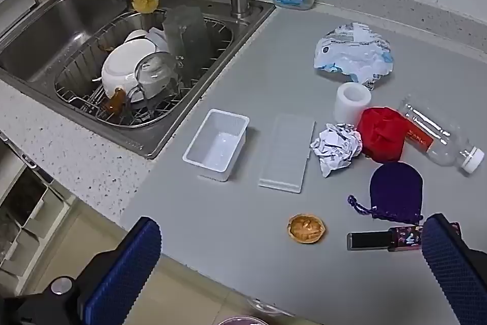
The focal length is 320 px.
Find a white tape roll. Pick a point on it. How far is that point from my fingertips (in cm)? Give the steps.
Where the fingertips would meet: at (286, 215), depth ≈ 13.1 cm
White tape roll: at (353, 99), depth ≈ 40.2 cm
Ahead = object depth − fingertip depth = 40.2 − 13.1 = 27.1 cm
Right of the fingertips ≈ 8.6 cm
Down from the fingertips ≈ -7.9 cm
Straight-line distance = √(ahead² + right² + down²) = √(27.1² + 8.6² + (-7.9)²) = 29.5 cm
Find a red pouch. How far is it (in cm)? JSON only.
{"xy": [383, 132], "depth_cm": 33.9}
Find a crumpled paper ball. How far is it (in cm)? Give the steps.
Location: (336, 147)
Edges: (316, 155), (360, 135)
Size in the image = √((360 − 316)² + (155 − 135)²) = 48 px
True size ≈ 5.5 cm
Distance from the camera = focal length × true size ÷ size in the image = 320 × 5.5 ÷ 48 = 36.7 cm
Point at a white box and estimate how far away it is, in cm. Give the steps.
Location: (218, 144)
Edges: (202, 176), (230, 112)
Size in the image = √((230 − 202)² + (176 − 112)²) = 70 px
True size ≈ 8.5 cm
Distance from the camera = focal length × true size ÷ size in the image = 320 × 8.5 ÷ 70 = 38.9 cm
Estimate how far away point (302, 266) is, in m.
0.298
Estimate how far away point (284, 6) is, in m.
0.594
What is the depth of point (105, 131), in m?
0.396
